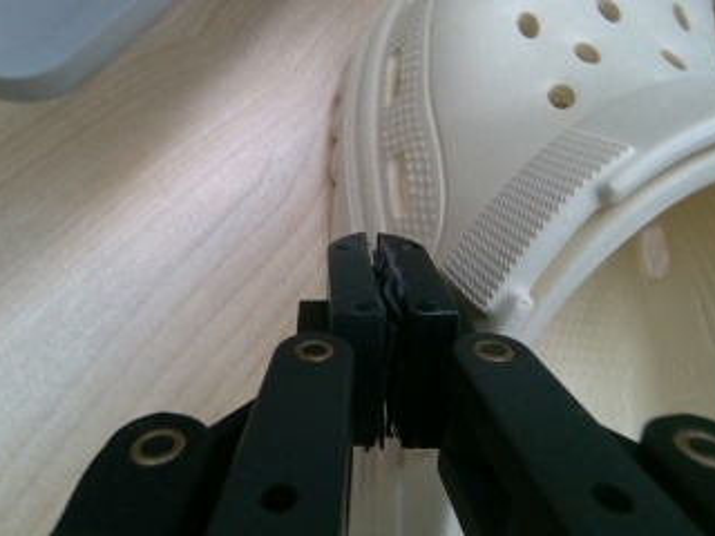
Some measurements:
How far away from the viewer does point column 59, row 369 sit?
~0.127 metres
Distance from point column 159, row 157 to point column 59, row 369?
~0.069 metres
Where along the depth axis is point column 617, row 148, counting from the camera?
~0.090 metres
